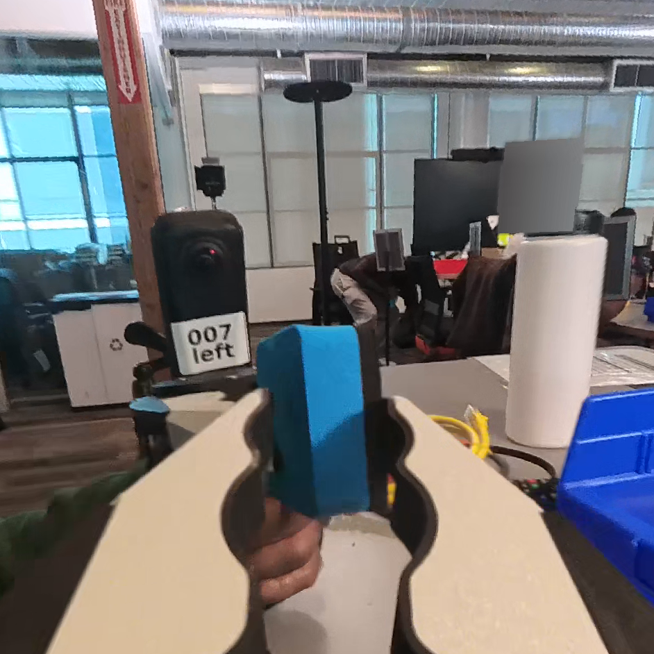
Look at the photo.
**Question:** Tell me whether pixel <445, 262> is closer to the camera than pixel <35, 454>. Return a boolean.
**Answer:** false

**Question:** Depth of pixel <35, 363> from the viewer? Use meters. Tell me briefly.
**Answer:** Maybe 4.40 metres.

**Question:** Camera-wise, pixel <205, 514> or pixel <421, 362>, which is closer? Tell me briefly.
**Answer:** pixel <205, 514>

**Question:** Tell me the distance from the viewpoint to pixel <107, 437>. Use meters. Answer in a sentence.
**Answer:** Its depth is about 3.32 metres.

